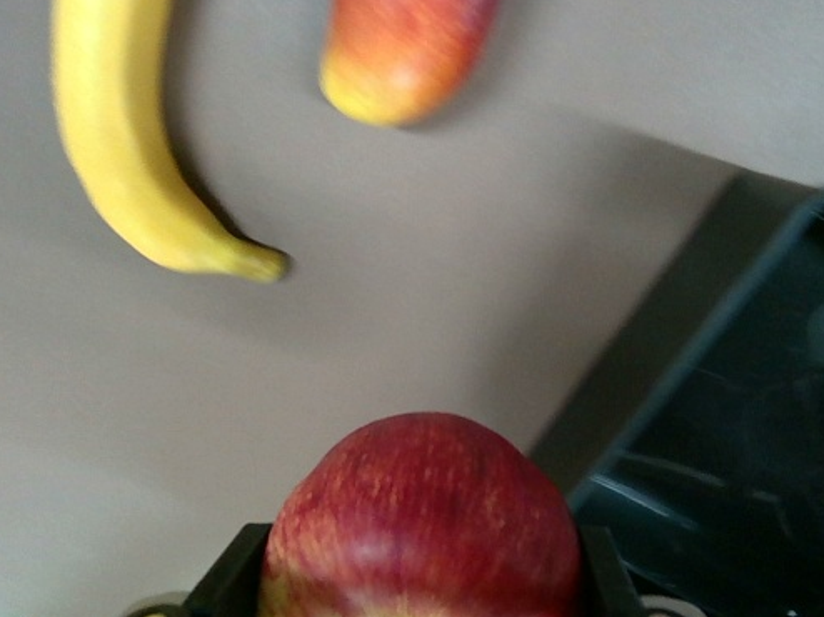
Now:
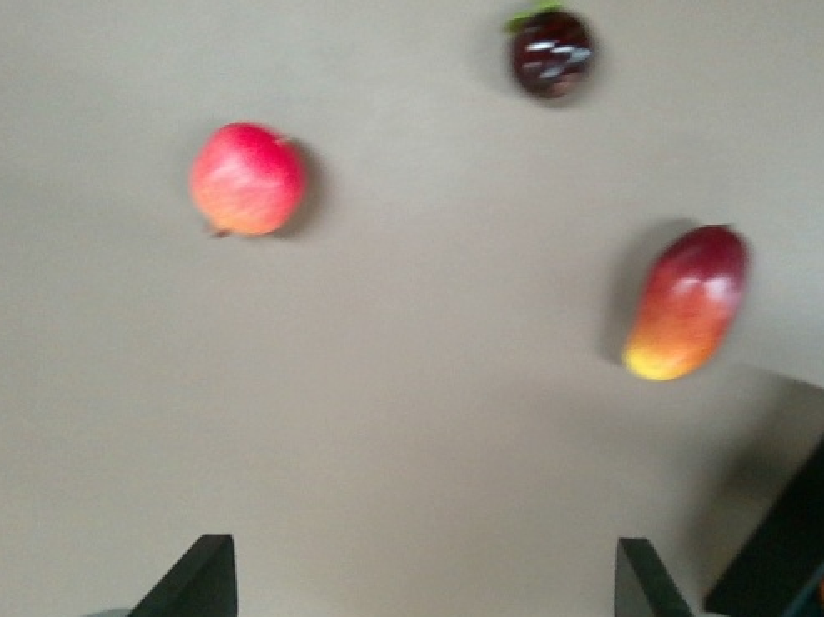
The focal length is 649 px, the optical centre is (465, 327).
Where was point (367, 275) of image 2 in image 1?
out of view
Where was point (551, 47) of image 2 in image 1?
out of view
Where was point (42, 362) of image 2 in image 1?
out of view
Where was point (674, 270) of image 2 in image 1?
out of view
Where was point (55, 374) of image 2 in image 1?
out of view
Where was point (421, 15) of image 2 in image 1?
out of view
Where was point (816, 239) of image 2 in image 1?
out of view
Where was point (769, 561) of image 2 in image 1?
[576, 436]
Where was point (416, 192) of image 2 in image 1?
out of view
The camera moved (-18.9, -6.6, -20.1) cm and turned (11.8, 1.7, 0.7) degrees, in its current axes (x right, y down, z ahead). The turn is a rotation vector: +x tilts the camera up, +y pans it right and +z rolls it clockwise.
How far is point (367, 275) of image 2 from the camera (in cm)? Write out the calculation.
Same point in image 1: out of view, so can't triangulate
Estimated depth ≈ 52.0 cm
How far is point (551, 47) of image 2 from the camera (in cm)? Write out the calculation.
Same point in image 1: out of view, so can't triangulate
Estimated depth ≈ 42.8 cm
